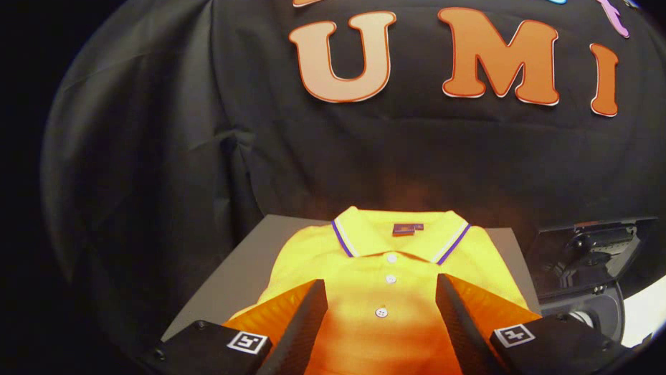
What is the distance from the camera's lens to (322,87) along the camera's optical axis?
680 millimetres

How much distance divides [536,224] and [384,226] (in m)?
0.736

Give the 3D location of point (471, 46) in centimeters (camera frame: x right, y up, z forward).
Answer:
(35.3, 45.3, 45.0)

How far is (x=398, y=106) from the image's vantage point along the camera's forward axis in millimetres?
626

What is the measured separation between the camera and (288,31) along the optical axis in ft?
1.985

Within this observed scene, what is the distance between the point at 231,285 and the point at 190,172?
557 mm

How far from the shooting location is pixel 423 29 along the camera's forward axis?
0.477m

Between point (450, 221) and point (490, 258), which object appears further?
point (450, 221)

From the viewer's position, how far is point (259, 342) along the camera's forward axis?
0.230 ft

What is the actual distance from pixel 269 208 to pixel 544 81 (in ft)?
3.652

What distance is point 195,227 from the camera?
2.280ft

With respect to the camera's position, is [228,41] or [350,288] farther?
[228,41]

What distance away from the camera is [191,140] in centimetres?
64.0

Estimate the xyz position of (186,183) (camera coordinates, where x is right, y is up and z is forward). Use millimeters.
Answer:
(-479, 16, 655)

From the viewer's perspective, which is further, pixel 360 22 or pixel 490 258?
pixel 360 22

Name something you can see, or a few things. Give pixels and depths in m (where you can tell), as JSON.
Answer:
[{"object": "washing machine", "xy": [588, 279]}, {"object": "smooth matt worktop", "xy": [229, 279], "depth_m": 0.264}, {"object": "yellow polo shirt", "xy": [383, 294]}]

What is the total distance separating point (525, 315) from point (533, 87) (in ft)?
2.367

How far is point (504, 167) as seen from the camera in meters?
0.579
